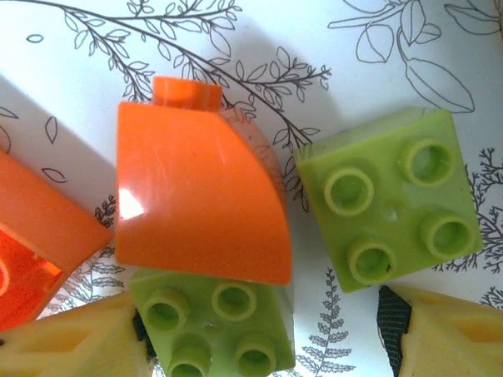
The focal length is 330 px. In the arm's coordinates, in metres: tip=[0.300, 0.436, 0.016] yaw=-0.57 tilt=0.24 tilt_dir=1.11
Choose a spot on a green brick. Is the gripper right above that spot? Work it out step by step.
Green brick: at (216, 323)
Going straight down, the gripper lands at: (273, 300)
Error right in the image ≈ -0.013 m
Error up in the image ≈ 0.007 m, after correcting for the viewing angle (in raw pixels, the point is below the landing spot)
Image right, in the arm's axes = (cos(yaw), sin(yaw)) = (cos(-0.57), sin(-0.57)) = (0.842, -0.540)
Image up, in the arm's axes = (-sin(yaw), cos(yaw)) = (0.540, 0.842)
Move = error right * image right + error up * image up = -0.013 * (0.842, -0.540) + 0.007 * (0.540, 0.842) = (-0.007, 0.013) m
New position = tip + move = (0.300, 0.436) + (-0.007, 0.013) = (0.293, 0.449) m
Length of the move = sqrt((-0.007)^2 + 0.013^2) = 0.015 m
Lined up (within 0.02 m)? 0.015 < 0.02, so yes
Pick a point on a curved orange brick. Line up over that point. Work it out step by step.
Curved orange brick: at (200, 206)
Going straight down, the gripper lands at: (273, 300)
Error right in the image ≈ -0.011 m
Error up in the image ≈ 0.038 m
Image right, in the arm's axes = (cos(yaw), sin(yaw)) = (cos(-0.57), sin(-0.57)) = (0.842, -0.540)
Image up, in the arm's axes = (-sin(yaw), cos(yaw)) = (0.540, 0.842)
Move = error right * image right + error up * image up = -0.011 * (0.842, -0.540) + 0.038 * (0.540, 0.842) = (0.011, 0.038) m
New position = tip + move = (0.300, 0.436) + (0.011, 0.038) = (0.311, 0.474) m
Length of the move = sqrt(0.011^2 + 0.038^2) = 0.040 m
Already lined up (within 0.02 m)? 0.040 >= 0.02, so no
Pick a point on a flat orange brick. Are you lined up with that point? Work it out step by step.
Flat orange brick: at (33, 245)
Going straight down, the gripper lands at: (273, 300)
Error right in the image ≈ -0.051 m
Error up in the image ≈ 0.026 m
Image right, in the arm's axes = (cos(yaw), sin(yaw)) = (cos(-0.57), sin(-0.57)) = (0.842, -0.540)
Image up, in the arm's axes = (-sin(yaw), cos(yaw)) = (0.540, 0.842)
Move = error right * image right + error up * image up = -0.051 * (0.842, -0.540) + 0.026 * (0.540, 0.842) = (-0.029, 0.049) m
New position = tip + move = (0.300, 0.436) + (-0.029, 0.049) = (0.271, 0.485) m
Length of the move = sqrt((-0.029)^2 + 0.049^2) = 0.057 m
Lined up (within 0.02 m)? 0.057 >= 0.02, so no
